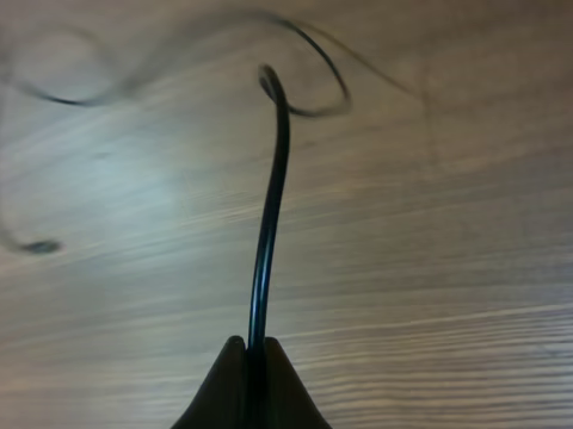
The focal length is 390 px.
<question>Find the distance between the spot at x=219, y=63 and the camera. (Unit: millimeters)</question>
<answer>approximately 350mm</answer>
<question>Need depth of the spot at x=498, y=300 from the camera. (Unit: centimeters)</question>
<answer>approximately 32.9cm</answer>
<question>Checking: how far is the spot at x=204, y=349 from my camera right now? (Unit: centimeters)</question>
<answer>approximately 39.7cm</answer>
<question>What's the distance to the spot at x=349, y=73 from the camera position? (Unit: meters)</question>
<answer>approximately 0.328m</answer>
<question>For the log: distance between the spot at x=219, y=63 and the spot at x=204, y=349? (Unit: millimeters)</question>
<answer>approximately 285mm</answer>
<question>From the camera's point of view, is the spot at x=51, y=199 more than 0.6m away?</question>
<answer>no</answer>
